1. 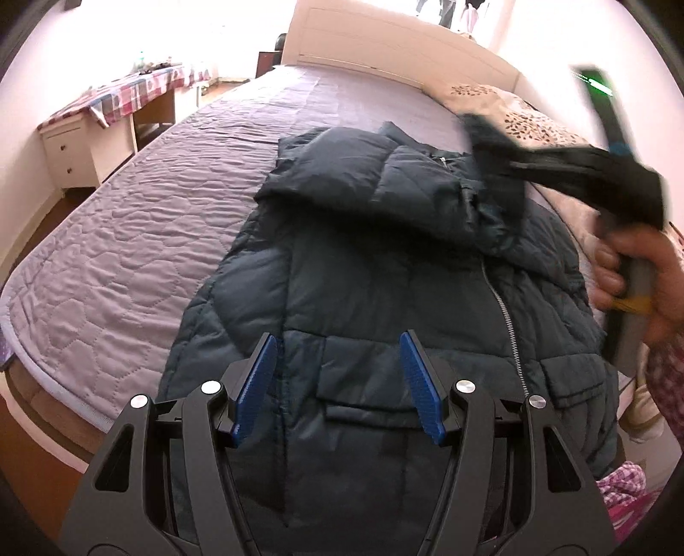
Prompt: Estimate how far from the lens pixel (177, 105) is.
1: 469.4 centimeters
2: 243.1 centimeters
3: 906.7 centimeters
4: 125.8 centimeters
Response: 4: 125.8 centimeters

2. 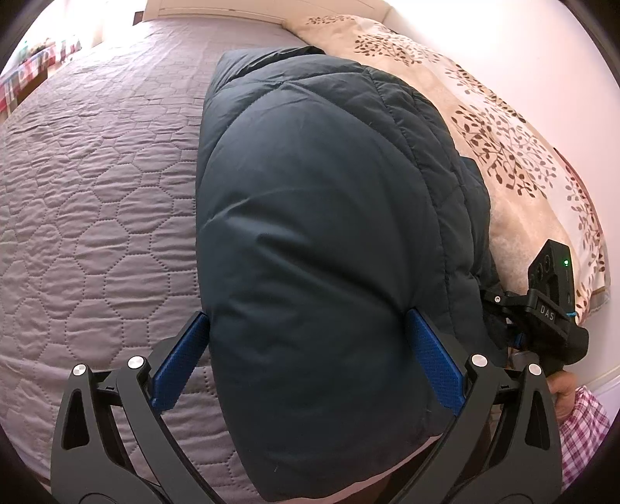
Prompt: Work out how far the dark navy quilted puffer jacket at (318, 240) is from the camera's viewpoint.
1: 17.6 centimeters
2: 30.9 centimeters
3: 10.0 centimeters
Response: 3: 10.0 centimeters

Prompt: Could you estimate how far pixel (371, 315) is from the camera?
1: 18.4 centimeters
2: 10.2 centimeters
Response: 2: 10.2 centimeters

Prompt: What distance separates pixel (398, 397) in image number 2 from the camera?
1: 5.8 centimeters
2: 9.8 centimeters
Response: 2: 9.8 centimeters

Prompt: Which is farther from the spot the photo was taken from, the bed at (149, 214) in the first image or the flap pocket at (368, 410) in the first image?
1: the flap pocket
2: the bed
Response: 2: the bed

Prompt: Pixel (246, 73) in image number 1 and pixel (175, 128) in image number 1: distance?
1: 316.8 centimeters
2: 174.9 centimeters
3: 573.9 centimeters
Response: 1: 316.8 centimeters

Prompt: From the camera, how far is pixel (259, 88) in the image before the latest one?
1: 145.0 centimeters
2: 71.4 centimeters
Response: 2: 71.4 centimeters

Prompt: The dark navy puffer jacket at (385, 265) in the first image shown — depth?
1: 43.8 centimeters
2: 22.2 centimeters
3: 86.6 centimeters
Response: 2: 22.2 centimeters

